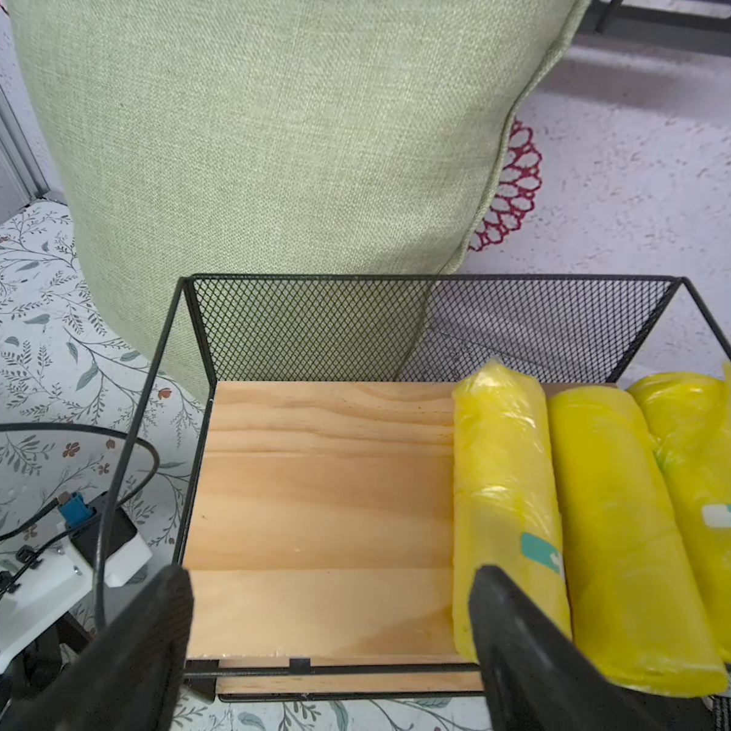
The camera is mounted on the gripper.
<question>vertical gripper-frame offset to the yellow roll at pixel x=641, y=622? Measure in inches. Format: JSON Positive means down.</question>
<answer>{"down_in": 2.9}</answer>
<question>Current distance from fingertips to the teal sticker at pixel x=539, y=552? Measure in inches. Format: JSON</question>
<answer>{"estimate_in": 4.9}</answer>
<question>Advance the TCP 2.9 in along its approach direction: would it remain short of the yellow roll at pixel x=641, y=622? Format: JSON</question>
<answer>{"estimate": false}</answer>
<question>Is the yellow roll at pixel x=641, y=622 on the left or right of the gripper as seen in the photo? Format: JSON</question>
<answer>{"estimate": "right"}</answer>
